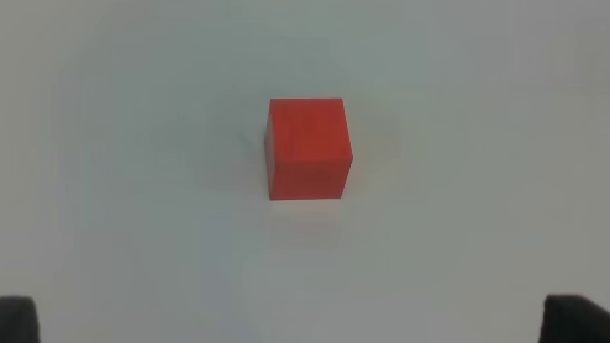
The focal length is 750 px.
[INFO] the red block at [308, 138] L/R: right
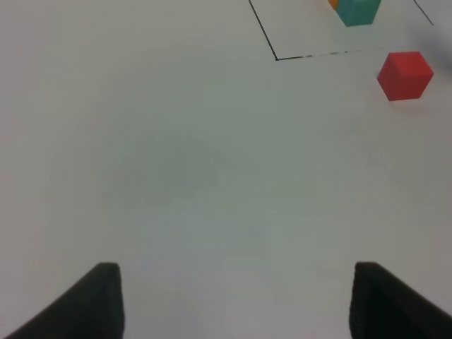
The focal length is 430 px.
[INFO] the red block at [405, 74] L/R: right
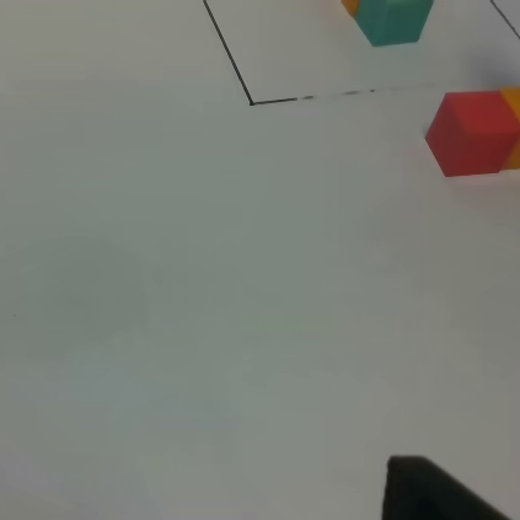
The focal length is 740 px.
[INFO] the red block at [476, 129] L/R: right
